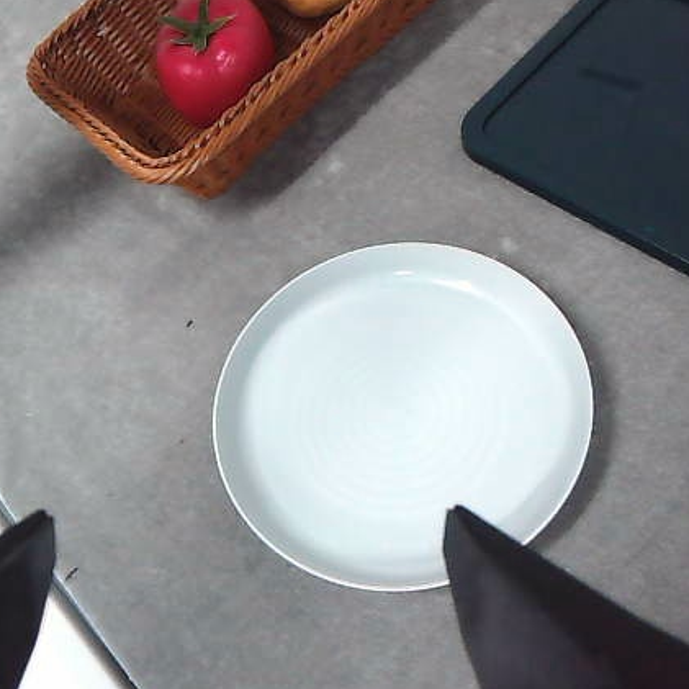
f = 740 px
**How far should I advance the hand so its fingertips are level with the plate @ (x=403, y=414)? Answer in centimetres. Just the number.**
23.7

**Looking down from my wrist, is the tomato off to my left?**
yes

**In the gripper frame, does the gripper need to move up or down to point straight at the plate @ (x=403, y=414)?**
down

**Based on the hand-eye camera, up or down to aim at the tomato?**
up

